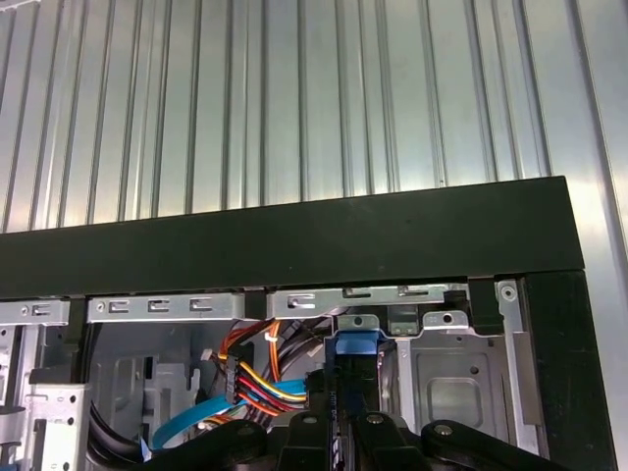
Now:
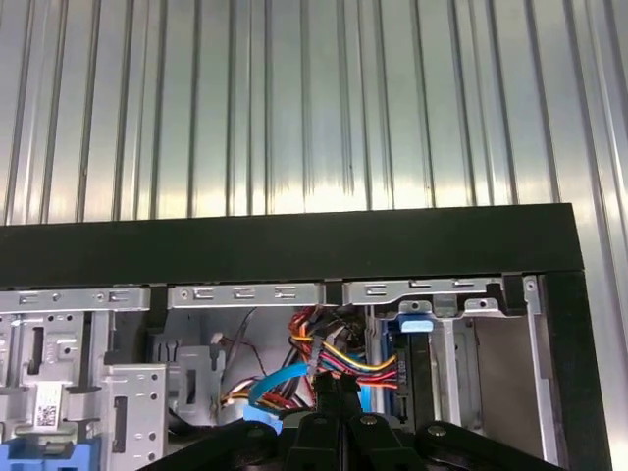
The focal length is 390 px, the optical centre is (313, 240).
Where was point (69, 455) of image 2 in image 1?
out of view
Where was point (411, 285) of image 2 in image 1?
[346, 294]
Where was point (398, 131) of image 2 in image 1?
[404, 122]
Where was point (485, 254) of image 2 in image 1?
[439, 252]
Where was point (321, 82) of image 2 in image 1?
[318, 77]
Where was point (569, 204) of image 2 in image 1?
[563, 178]
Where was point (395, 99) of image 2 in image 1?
[400, 86]
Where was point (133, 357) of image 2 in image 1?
[68, 375]
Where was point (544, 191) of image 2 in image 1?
[588, 178]
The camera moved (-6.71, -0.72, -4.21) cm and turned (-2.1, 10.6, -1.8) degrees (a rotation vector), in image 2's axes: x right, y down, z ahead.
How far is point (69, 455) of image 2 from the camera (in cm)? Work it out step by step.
Match in image 1: out of view, so can't triangulate
Depth: about 19.6 cm
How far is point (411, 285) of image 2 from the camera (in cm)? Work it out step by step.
Match in image 1: (346, 294)
Lens distortion: small
Corrected for the turn = (346, 294) rotated by (2.1, -10.6, 1.8) degrees = (272, 279)
Parallax in x = 272 - 411 = -139 px
Pixels from centre = 272 - 313 = -41 px
Depth = (focal length * move right - pixels from centre * move ahead) / parallax = (390 * (-6.71) - (-41) * (-4.21)) / (-139) = (-2616.9 - 172.61) / (-139) = -2789.51 / (-139) = 20.1 cm
